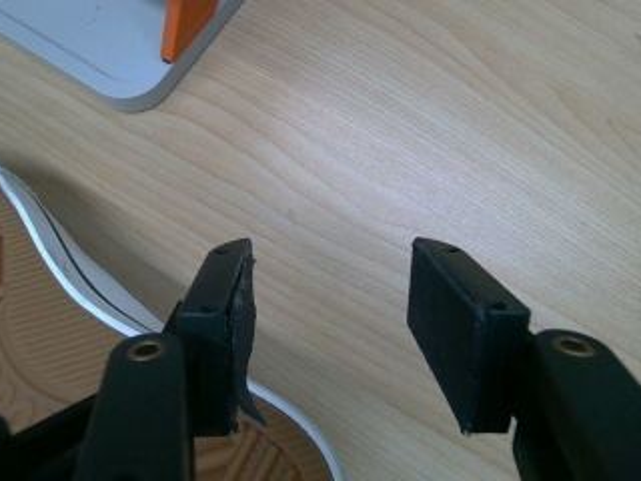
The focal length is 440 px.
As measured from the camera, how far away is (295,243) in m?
0.207

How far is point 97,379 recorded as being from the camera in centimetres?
12.5

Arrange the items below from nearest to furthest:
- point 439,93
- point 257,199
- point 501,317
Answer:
point 501,317, point 257,199, point 439,93

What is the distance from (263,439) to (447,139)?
0.556 ft

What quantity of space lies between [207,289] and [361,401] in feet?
0.439

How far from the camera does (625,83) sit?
9.42 inches

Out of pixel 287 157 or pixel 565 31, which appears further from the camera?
pixel 565 31

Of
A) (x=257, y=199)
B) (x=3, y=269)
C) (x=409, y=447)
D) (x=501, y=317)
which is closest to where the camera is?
(x=501, y=317)

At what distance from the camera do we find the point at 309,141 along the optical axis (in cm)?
21.9

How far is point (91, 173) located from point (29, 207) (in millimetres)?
61

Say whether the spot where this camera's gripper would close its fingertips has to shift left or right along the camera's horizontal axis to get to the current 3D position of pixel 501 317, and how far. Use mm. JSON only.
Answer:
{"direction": "right", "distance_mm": 27}

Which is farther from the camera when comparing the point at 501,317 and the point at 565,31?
the point at 565,31

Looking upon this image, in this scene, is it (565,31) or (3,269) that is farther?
(565,31)

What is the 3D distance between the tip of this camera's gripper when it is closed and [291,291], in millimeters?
92

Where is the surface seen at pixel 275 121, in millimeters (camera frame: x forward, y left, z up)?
(220, 23, 61)

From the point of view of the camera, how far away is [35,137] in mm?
209

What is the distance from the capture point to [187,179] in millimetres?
210

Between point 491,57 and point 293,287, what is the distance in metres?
0.163

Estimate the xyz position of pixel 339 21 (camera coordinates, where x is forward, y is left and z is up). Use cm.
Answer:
(23.7, -1.0, 11.9)

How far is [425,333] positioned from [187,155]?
0.524 ft

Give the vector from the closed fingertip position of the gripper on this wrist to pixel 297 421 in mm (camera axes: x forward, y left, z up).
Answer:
(9, 9, -44)

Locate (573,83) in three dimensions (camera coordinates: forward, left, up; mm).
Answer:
(237, -134, 83)

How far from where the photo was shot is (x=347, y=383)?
0.194 m

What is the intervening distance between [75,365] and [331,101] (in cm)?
16.7

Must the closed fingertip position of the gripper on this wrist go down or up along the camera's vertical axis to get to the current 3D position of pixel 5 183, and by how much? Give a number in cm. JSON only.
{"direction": "up", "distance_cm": 2.7}

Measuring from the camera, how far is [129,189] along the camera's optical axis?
20.7cm

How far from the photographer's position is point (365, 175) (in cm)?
21.7
